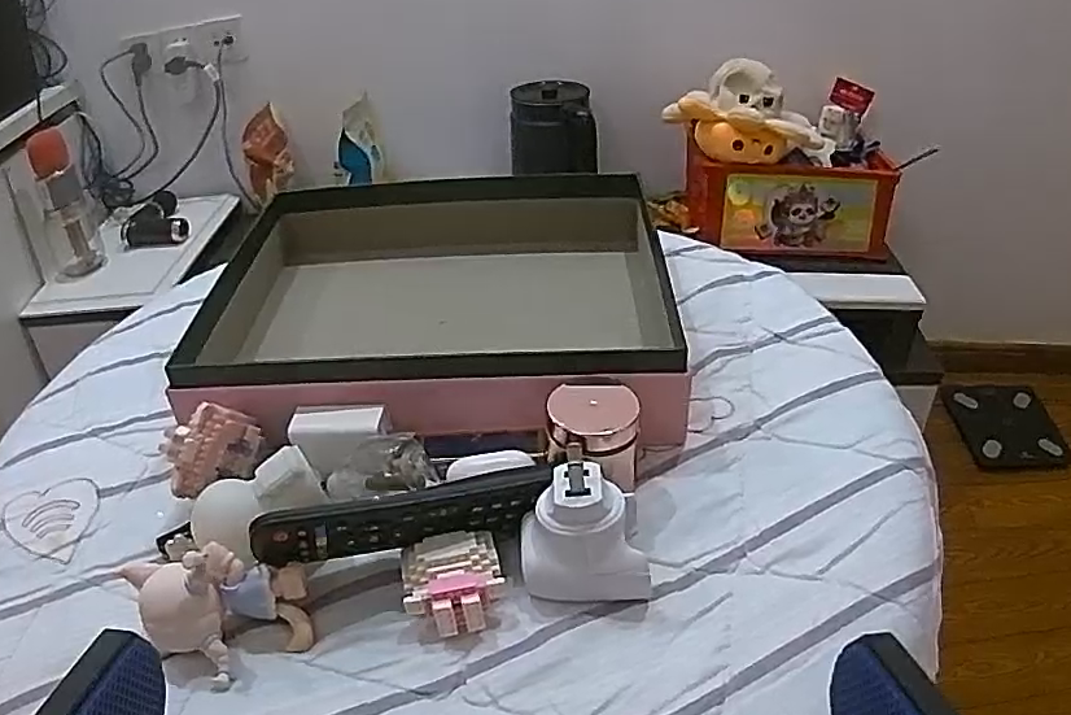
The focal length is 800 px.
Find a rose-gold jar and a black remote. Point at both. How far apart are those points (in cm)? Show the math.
Rose-gold jar: pixel (589, 418), depth ≈ 37.0 cm
Black remote: pixel (489, 500), depth ≈ 35.3 cm
Offset across the image ≈ 5.9 cm
Depth offset = 37.0 - 35.3 = 1.7 cm
Straight-line distance = √(offset across the image² + depth offset²) = √(5.9² + 1.7²) = 6.1 cm
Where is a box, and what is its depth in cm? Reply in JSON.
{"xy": [453, 306], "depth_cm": 53.7}
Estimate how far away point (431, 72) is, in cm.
128.7
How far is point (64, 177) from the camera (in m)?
1.142
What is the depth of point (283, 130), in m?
1.341
